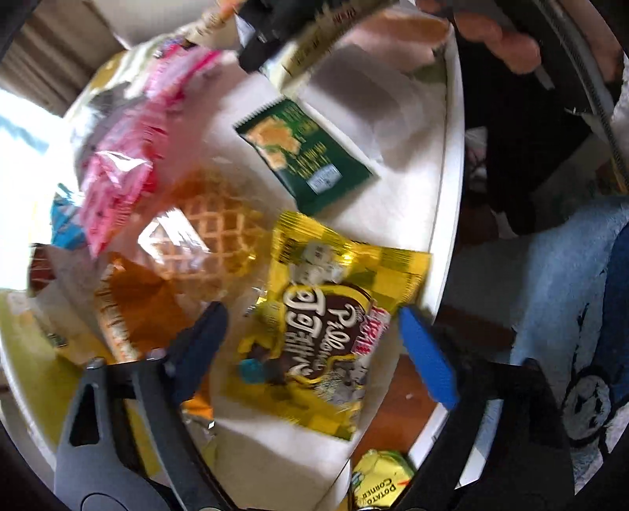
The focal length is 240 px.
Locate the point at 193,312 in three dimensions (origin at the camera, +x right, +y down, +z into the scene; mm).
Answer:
(-63, 38, 115)

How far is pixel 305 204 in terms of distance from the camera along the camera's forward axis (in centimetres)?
13.2

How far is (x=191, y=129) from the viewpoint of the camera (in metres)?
0.161

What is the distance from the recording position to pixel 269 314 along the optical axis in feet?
0.398

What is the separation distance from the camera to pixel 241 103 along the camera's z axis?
158 millimetres

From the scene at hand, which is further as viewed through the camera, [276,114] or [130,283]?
[276,114]

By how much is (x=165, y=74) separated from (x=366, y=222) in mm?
209

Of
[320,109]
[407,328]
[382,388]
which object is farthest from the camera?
[320,109]

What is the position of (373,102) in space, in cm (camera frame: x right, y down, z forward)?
(3.5, -8.0, 11.9)

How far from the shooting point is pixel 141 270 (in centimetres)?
10.9

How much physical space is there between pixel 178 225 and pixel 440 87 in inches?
8.13

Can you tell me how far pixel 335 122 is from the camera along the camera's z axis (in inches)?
5.46

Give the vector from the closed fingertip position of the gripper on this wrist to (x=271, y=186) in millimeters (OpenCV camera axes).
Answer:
(-24, -68, 11)

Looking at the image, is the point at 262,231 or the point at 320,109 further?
the point at 320,109

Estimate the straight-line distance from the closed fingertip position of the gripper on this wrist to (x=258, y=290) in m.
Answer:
0.030

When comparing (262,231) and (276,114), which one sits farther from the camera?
(276,114)

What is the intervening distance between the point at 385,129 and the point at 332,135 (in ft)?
0.112

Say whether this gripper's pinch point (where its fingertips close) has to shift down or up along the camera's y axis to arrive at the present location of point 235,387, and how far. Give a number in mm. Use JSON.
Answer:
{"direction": "down", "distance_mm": 51}

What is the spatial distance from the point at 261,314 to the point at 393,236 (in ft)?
0.272

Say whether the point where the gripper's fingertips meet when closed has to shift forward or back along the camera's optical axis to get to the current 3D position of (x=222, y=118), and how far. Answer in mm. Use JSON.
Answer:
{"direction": "forward", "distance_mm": 27}

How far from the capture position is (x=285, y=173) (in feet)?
0.450

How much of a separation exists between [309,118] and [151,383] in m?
0.160

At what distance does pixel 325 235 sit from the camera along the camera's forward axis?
12.0 centimetres

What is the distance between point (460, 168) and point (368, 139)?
6.1 cm

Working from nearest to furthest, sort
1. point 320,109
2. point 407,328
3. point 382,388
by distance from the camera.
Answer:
point 407,328, point 382,388, point 320,109

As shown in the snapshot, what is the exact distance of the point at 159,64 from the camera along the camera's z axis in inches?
5.96

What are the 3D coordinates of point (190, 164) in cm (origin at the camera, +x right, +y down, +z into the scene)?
(-8.8, -5.6, 15.3)
